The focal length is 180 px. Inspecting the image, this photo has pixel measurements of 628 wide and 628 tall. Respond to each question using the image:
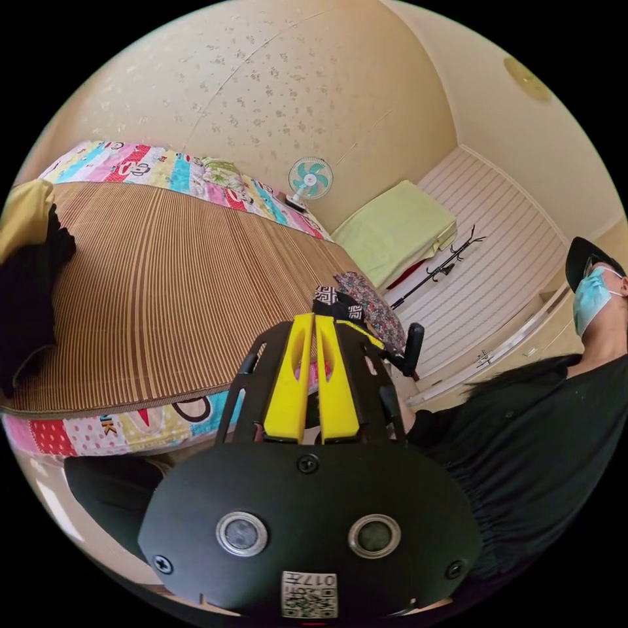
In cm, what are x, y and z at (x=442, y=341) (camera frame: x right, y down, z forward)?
(174.6, 29.9, 221.2)

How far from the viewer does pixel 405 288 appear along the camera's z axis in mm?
2395

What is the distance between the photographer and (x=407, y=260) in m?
2.055

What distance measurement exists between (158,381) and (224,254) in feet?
1.563

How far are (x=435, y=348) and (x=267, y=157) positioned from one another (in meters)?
3.025

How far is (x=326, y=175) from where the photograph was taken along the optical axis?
135.9cm

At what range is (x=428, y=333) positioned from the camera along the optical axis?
231.6cm

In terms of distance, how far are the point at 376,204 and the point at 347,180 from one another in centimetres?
58.6

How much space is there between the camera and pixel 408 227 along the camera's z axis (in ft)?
6.516

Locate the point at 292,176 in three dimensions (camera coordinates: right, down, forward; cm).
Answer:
(-22.1, -130.3, 137.8)

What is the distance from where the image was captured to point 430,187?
203.1 centimetres

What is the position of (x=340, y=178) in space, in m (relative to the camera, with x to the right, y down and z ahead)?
(0.274, -1.636, 1.777)

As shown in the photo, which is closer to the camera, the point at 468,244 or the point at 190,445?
the point at 190,445

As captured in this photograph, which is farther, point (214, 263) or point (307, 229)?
point (307, 229)

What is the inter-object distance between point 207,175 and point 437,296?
2.807 metres

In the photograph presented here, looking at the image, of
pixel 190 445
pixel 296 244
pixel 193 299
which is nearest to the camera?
pixel 190 445

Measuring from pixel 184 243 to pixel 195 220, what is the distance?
187 millimetres

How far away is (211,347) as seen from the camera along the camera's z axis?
37.0 cm

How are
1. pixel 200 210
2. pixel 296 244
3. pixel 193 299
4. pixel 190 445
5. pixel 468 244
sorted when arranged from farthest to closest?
pixel 468 244 → pixel 296 244 → pixel 200 210 → pixel 193 299 → pixel 190 445

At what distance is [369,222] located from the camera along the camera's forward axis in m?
2.228

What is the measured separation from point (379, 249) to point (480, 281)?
145.2cm

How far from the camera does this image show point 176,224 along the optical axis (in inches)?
19.82

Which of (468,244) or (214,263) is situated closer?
(214,263)
